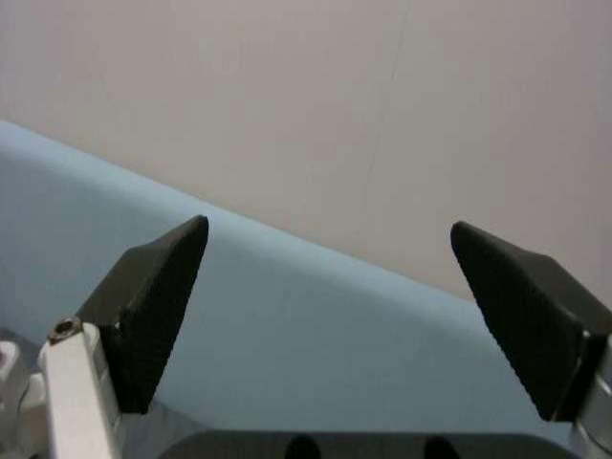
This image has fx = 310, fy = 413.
- Along the viewing direction, how far away is the surface at x=338, y=178?
- 78.5 cm
- Work out how far the surface at x=382, y=338 is from the camera's viewpoint.
- 70.1 cm
- Find the distance between the surface at x=329, y=385 and the camera.
- 72.9 cm
- distance from camera to the surface at x=508, y=163?
- 72.7 cm
- Find the real distance, not the image one, between the surface at x=338, y=178 and the surface at x=271, y=284.
- 26.0 cm
- How far does the camera sit from the surface at x=310, y=284?
- 71.1 cm
